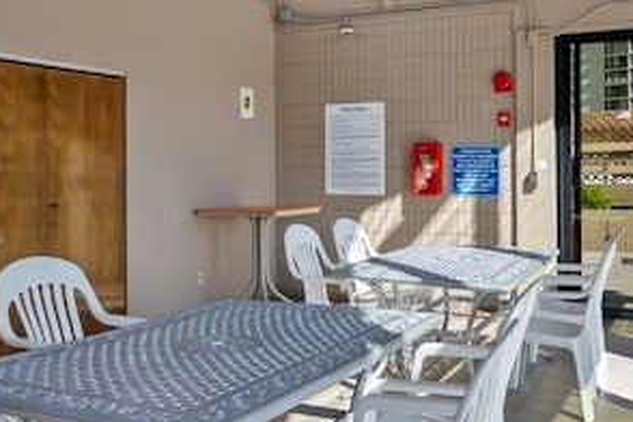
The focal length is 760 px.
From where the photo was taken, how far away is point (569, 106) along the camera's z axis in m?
6.58

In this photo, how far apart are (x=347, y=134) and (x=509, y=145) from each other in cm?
156

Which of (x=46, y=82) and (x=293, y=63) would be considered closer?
(x=46, y=82)

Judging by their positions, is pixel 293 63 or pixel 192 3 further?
pixel 293 63

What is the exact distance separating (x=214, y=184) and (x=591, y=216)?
10.9ft

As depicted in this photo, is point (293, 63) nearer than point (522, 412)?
No

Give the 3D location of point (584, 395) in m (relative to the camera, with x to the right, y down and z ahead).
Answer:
(1.35, 0.93, 3.80)

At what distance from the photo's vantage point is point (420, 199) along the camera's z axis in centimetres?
710

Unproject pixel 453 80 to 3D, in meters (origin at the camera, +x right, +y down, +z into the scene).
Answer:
(1.25, -1.19, 6.95)

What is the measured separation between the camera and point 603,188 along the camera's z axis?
21.5ft

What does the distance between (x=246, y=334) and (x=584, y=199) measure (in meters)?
4.87

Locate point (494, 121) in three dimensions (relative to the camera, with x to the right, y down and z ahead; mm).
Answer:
(1591, -799, 6789)

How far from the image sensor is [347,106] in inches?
290

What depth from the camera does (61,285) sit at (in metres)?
3.13

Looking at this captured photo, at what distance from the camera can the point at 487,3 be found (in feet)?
22.2

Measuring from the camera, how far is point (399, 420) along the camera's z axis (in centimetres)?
245

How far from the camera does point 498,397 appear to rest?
205 centimetres

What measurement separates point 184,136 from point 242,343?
13.7ft

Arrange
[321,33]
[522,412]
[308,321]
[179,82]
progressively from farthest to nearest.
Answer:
[321,33] → [179,82] → [522,412] → [308,321]

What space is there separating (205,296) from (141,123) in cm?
164

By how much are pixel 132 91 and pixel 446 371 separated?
3104 millimetres

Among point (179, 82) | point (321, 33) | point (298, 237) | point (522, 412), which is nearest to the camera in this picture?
point (522, 412)

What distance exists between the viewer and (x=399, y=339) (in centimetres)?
238
